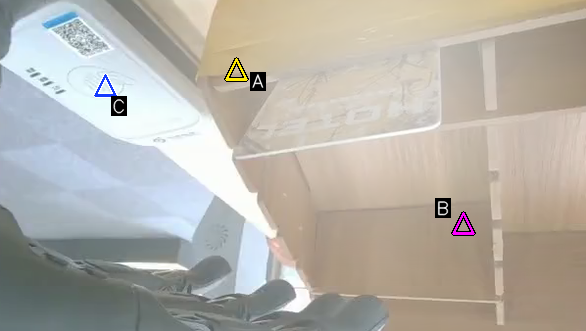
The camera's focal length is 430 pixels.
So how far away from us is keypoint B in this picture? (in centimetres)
Looks like 22.0 cm.
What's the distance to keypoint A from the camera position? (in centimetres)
It's 15.7 cm away.
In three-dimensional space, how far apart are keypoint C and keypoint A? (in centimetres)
Roughly 11.1 cm.
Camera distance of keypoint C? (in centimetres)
Approximately 23.1 cm.
